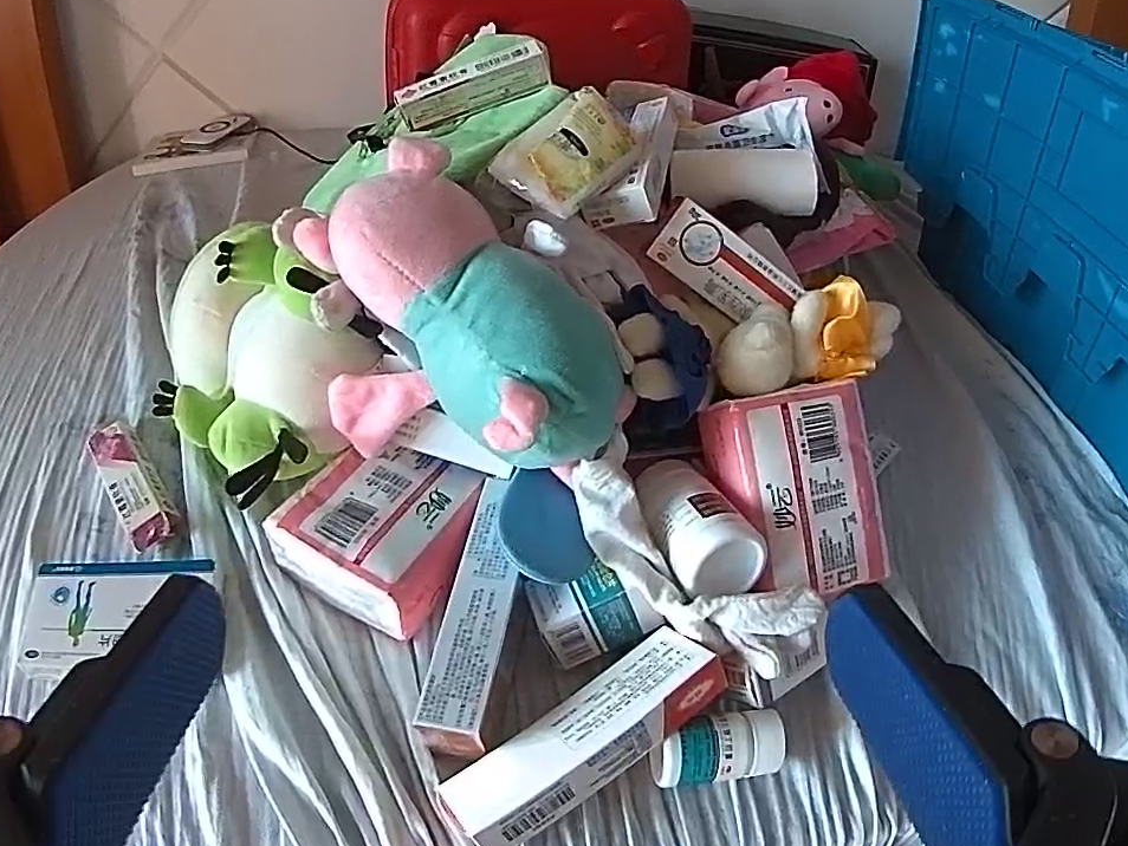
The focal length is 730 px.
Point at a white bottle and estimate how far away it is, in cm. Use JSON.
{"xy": [713, 548], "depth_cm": 34.2}
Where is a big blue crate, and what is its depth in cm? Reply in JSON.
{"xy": [1121, 304], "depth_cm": 49.8}
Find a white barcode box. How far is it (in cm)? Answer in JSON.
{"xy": [373, 533], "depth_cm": 37.6}
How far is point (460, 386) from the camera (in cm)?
33.6
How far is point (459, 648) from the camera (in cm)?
32.9
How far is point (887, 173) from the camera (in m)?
0.823
